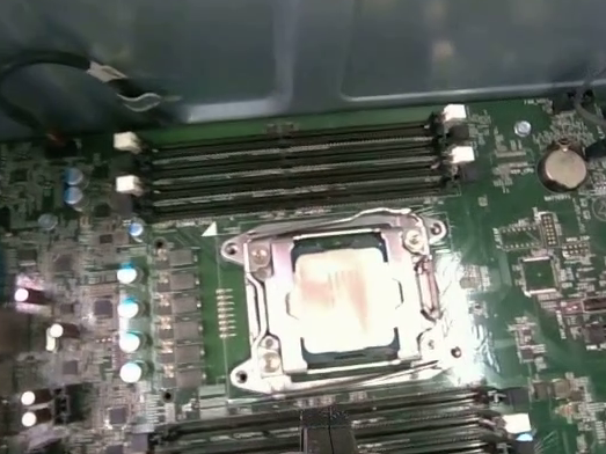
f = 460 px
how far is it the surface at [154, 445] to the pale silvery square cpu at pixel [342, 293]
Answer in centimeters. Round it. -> about 10 cm
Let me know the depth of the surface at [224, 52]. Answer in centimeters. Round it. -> about 18 cm
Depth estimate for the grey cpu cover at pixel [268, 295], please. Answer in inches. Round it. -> about 8 in
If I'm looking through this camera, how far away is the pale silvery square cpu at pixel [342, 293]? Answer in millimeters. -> about 197 mm
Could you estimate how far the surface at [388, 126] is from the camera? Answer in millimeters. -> about 221 mm
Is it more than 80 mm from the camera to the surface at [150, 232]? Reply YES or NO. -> YES
